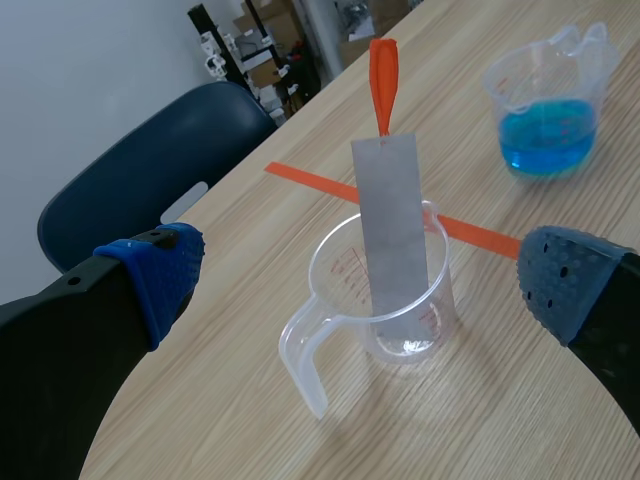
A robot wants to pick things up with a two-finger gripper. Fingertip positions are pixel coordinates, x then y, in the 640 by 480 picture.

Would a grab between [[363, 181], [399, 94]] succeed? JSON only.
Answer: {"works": true}

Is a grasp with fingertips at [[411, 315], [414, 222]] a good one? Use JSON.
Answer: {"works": false, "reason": "too_narrow"}

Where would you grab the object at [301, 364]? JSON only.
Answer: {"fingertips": [[349, 155], [406, 73]]}

